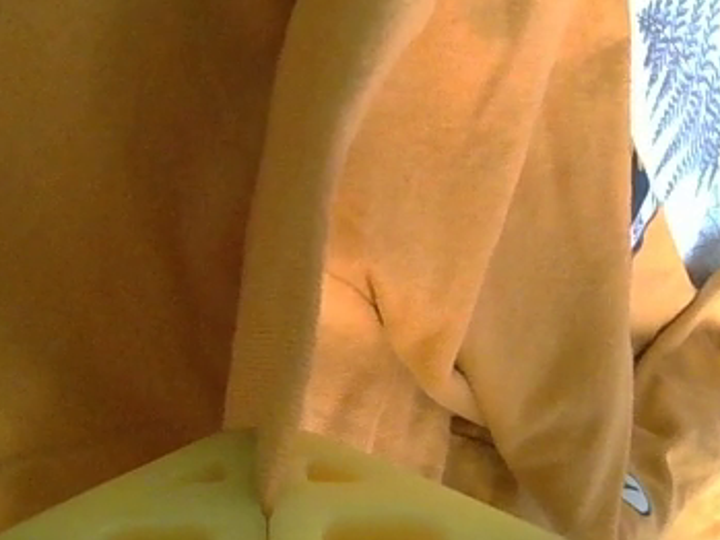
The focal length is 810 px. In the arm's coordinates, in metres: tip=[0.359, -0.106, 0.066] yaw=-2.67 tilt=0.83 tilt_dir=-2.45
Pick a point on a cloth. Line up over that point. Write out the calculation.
Cloth: at (419, 271)
Going straight down, the gripper lands at: (60, 349)
Gap right in the picture ≈ 0.077 m
Gap up in the picture ≈ -0.008 m, after correcting for the viewing angle (in raw pixels, the point is above the landing spot)
Picture right, in the arm's axes = (cos(yaw), sin(yaw)) = (cos(-2.67), sin(-2.67)) = (-0.891, -0.454)
Picture up, in the arm's axes = (-sin(yaw), cos(yaw)) = (0.454, -0.891)
Move = gap right * picture right + gap up * picture up = 0.077 * (-0.891, -0.454) + (-0.008) * (0.454, -0.891) = (-0.072, -0.028) m
New position = tip + move = (0.359, -0.106) + (-0.072, -0.028) = (0.287, -0.134) m
Length of the move = sqrt((-0.072)^2 + (-0.028)^2) = 0.077 m
Already lined up (within 0.02 m)? 0.077 >= 0.02, so no
